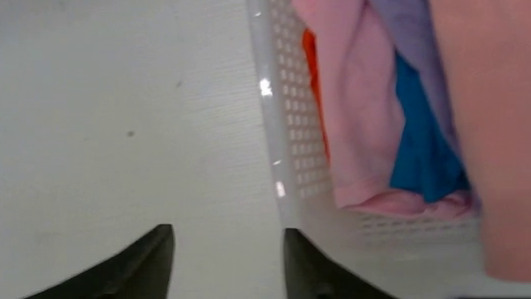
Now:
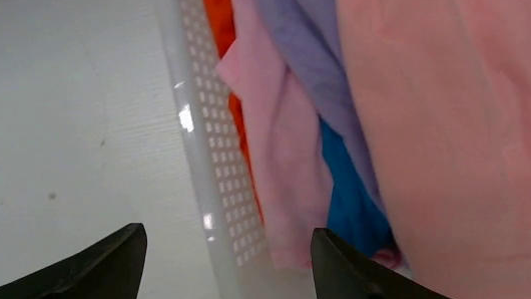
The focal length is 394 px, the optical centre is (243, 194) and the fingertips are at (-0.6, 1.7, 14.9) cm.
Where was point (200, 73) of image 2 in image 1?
[279, 20]
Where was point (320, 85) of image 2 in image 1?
[399, 17]
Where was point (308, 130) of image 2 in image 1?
[382, 64]
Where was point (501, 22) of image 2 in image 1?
out of view
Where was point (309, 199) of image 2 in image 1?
[377, 137]
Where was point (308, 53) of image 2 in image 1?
out of view
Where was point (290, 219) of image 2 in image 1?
[356, 156]
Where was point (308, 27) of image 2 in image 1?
out of view
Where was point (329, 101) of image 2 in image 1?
[407, 34]
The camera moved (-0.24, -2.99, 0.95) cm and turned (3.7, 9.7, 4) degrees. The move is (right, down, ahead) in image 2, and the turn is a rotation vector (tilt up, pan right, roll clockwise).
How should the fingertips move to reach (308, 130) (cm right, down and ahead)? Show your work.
In image 1: (382, 64)
Lens distortion: small
With the camera's turn undone = (382, 64) rotated by (-3.7, -9.7, -4) degrees = (301, 90)
Shift in y = 90 − 130 = -40 px
Pixels from centre = 90 − 194 = -104 px
Depth = (focal length × move down − pixels from centre × move ahead) / shift = (394 × (-2.99) − (-104) × 0.95) / (-40) = (-1178.06 − (-98.8)) / (-40) = -1079.26 / (-40) = 27.0 cm
Right of the camera = (x − centre x) × depth / focal length = (308 − 243) × 27.0 / 394 = 4.5 cm
Down from the camera = (y − centre y) × depth / focal length = (130 − 194) × 27.0 / 394 = -4.4 cm
From the fingertips = (right, down, depth) − fingertips = (4.5, -4.4, 27.0) − (-0.6, 1.7, 14.9) = (5.1, -6.1, 12.1) cm
Would closing now pinch that exact spot? no
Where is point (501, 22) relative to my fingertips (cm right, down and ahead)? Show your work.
In image 1: out of view, so can't triangulate
Depth ≈ 21.8 cm
Right of the camera ≈ 14.5 cm
Down from the camera ≈ -9.7 cm
From the fingertips = (right, down, depth) − fingertips = (14.5, -9.7, 21.8) − (-0.6, 1.7, 14.9) = (15.1, -11.4, 6.9) cm
Would closing now pinch that exact spot? no
